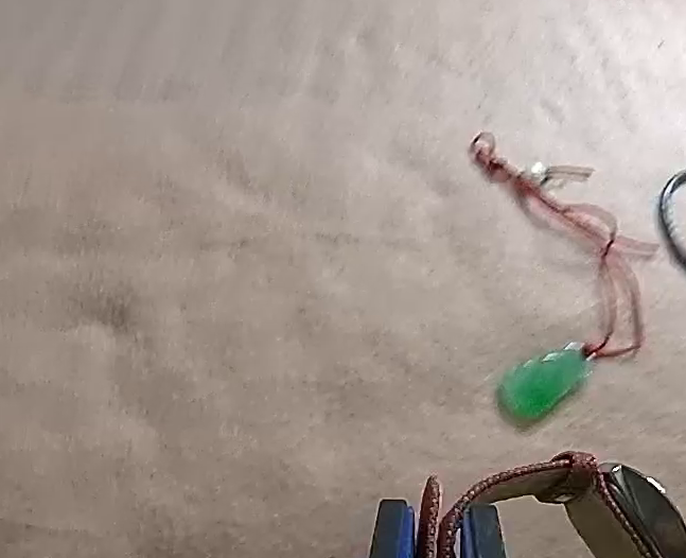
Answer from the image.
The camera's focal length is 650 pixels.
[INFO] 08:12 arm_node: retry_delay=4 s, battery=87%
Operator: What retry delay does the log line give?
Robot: The log line gives a retry delay of 4 s.
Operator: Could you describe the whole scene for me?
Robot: A green pendant on a reddish cord lies on a pale, beige surface. Near the bottom, a watch with a brown strap is by the dark and blue jaws of a gripper. Part of a dark, curved object shows at the right edge, and much of the left side is empty.
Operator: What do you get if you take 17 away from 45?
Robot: Taking 17 away from 45 leaves 28.
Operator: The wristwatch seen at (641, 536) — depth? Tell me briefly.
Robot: Looks like 110 mm.
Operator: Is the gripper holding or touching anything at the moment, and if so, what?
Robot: The gripper seems to have a brown strap between its two jaws, though it's hard to tell how firmly it is held.
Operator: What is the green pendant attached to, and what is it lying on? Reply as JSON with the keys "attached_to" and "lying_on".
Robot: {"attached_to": "reddish cord", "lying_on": "pale beige surface"}
